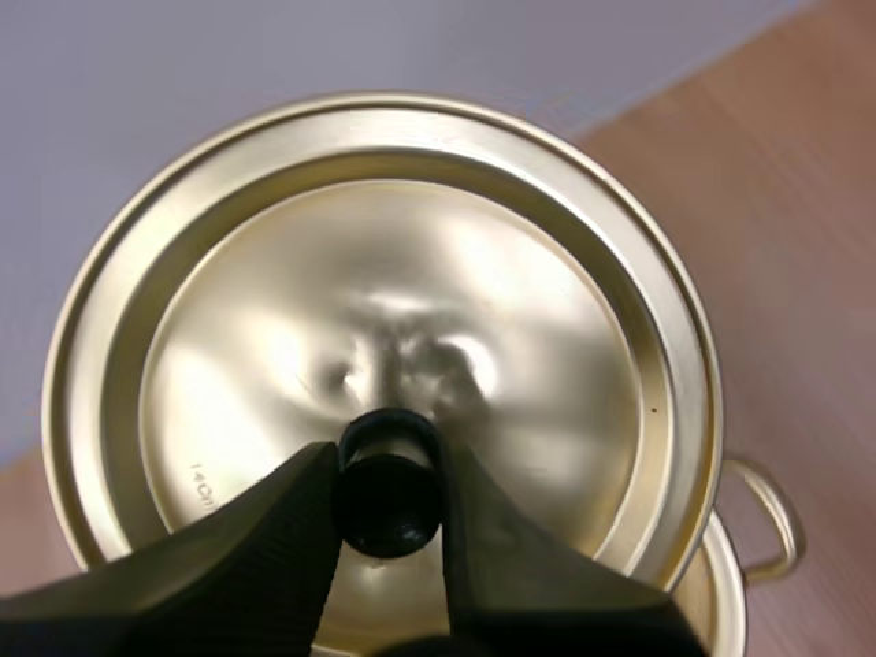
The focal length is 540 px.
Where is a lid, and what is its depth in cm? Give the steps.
Location: (353, 253)
Edges: (59, 322), (712, 347)
Apparent span = sqrt((712 - 59)**2 + (347 - 322)**2) = 653 px
True span ~ 16.7 cm
Distance = focal length * true span / apparent span = 540 * 16.7 / 653 = 13.8 cm
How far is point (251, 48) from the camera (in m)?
0.449
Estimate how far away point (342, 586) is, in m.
0.145
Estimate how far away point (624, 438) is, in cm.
14.9
